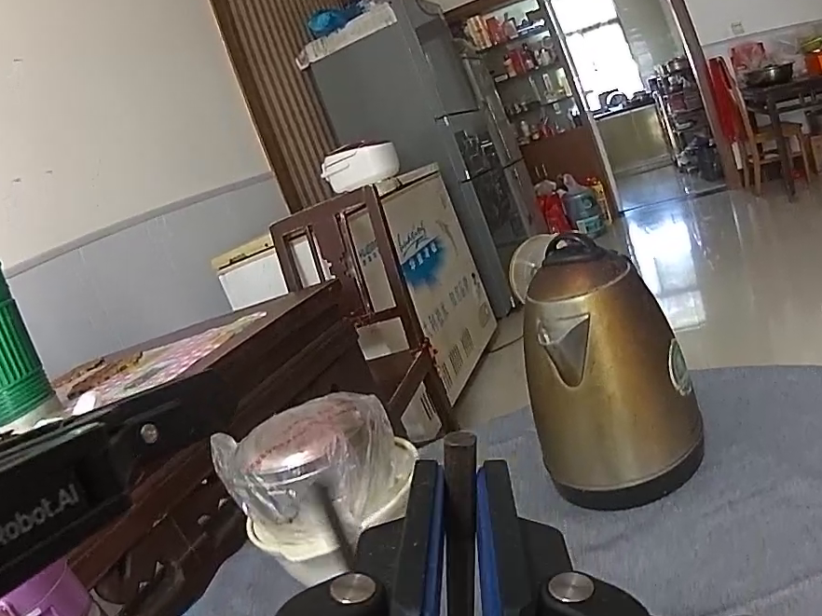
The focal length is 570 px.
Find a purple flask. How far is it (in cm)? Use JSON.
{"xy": [47, 615], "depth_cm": 24.5}
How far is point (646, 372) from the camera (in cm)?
44.5
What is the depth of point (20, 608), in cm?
23.4
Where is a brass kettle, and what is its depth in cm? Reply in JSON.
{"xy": [617, 414], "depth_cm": 44.7}
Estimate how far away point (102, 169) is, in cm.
160.6
